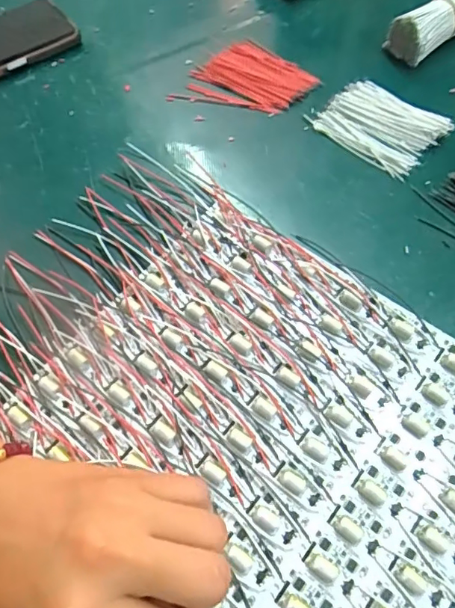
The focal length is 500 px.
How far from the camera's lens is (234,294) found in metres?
0.32

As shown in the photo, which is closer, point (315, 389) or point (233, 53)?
point (315, 389)

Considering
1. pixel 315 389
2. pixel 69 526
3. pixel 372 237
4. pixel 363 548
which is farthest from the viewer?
pixel 372 237

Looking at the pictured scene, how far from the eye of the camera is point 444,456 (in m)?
0.27

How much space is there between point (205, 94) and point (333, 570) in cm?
35.4

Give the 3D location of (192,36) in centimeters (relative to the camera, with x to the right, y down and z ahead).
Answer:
(-3.1, -23.7, 44.7)

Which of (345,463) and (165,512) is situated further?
(345,463)

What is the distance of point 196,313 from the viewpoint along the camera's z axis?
311 mm

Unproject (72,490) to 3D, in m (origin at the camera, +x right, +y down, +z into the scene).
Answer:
(-0.064, 0.078, 0.207)

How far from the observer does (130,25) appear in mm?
467

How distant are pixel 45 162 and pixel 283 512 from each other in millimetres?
303

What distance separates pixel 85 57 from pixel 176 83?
0.09m

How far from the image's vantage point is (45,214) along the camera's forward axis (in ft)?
1.18

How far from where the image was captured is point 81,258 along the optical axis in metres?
0.34

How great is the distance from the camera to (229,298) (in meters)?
0.32

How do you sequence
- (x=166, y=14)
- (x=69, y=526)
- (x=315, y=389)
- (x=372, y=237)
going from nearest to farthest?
(x=69, y=526) → (x=315, y=389) → (x=372, y=237) → (x=166, y=14)

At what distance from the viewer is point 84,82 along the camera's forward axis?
0.43 m

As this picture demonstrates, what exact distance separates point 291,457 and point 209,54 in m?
0.34

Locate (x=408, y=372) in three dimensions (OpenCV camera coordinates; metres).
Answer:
(0.105, 0.040, 0.292)

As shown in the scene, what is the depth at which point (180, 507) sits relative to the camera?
0.694ft

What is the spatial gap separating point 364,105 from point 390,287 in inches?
6.13

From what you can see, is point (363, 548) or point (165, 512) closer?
point (165, 512)

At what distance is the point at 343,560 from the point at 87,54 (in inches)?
17.50
